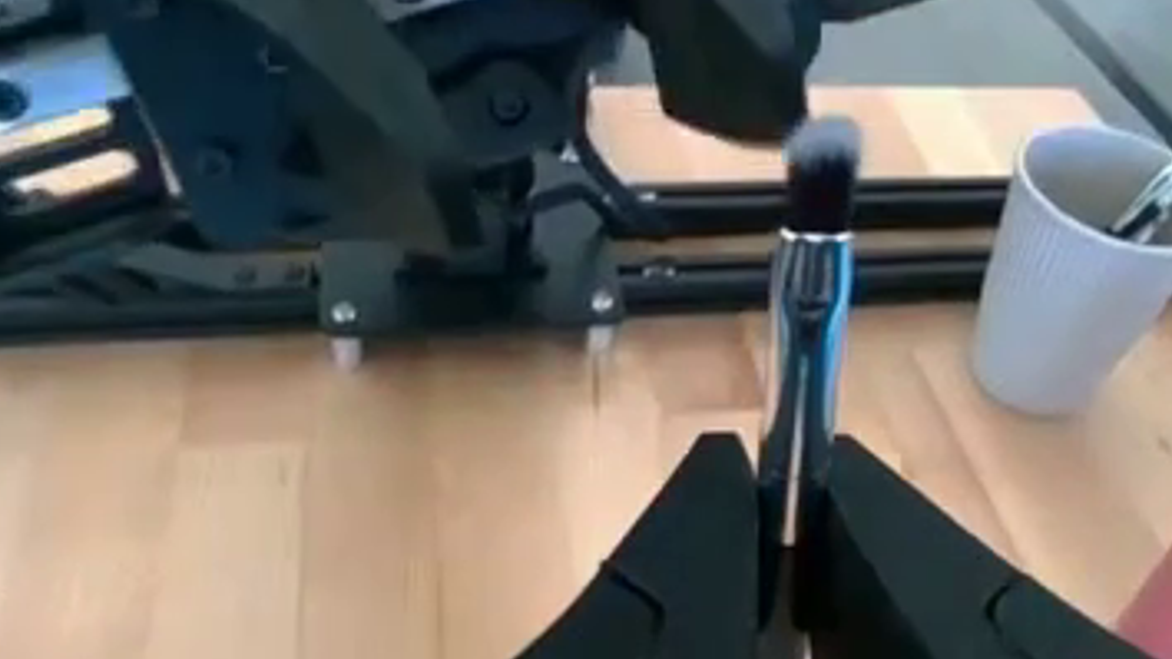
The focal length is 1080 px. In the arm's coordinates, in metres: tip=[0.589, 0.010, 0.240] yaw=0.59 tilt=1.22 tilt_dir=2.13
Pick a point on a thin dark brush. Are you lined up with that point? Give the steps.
Thin dark brush: at (802, 279)
Where the gripper would land if it went straight down: (788, 484)
Error right in the picture ≈ -0.003 m
Error up in the picture ≈ -0.003 m
Picture right, in the arm's axes = (cos(yaw), sin(yaw)) = (cos(0.59), sin(0.59)) = (0.831, 0.556)
Picture up, in the arm's axes = (-sin(yaw), cos(yaw)) = (-0.556, 0.831)
Move = error right × picture right + error up × picture up = -0.003 × (0.831, 0.556) + (-0.003) × (-0.556, 0.831) = (-0.001, -0.004) m
Target = tip + move = (0.589, 0.010) + (-0.001, -0.004) = (0.588, 0.006) m
Distance to move = √((-0.001)² + (-0.004)²) = 0.004 m
Lined up (within 0.02 m)? 0.004 < 0.02, so yes
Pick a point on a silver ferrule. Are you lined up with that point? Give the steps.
Silver ferrule: at (786, 428)
Where the gripper would land if it went straight down: (788, 484)
Error right in the picture ≈ -0.003 m
Error up in the picture ≈ -0.009 m, ignoring height (the point only appears above the landing spot because of the viewpoint)
Picture right, in the arm's axes = (cos(yaw), sin(yaw)) = (cos(0.59), sin(0.59)) = (0.831, 0.556)
Picture up, in the arm's axes = (-sin(yaw), cos(yaw)) = (-0.556, 0.831)
Move = error right × picture right + error up × picture up = -0.003 × (0.831, 0.556) + (-0.009) × (-0.556, 0.831) = (0.003, -0.009) m
Target = tip + move = (0.589, 0.010) + (0.003, -0.009) = (0.592, 0.001) m
Distance to move = √(0.003² + (-0.009)²) = 0.009 m
Lined up (within 0.02 m)? 0.009 < 0.02, so yes
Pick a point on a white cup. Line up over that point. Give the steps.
White cup: at (1084, 266)
Where the gripper would land if it went straight down: (788, 484)
Error right in the picture ≈ 0.160 m
Error up in the picture ≈ 0.253 m
Picture right, in the arm's axes = (cos(yaw), sin(yaw)) = (cos(0.59), sin(0.59)) = (0.831, 0.556)
Picture up, in the arm's axes = (-sin(yaw), cos(yaw)) = (-0.556, 0.831)
Move = error right × picture right + error up × picture up = 0.160 × (0.831, 0.556) + 0.253 × (-0.556, 0.831) = (-0.008, 0.299) m
Target = tip + move = (0.589, 0.010) + (-0.008, 0.299) = (0.581, 0.309) m
Distance to move = √((-0.008)² + 0.299²) = 0.299 m
Lined up before moving (within 0.02 m)? 0.299 ≥ 0.02, so no
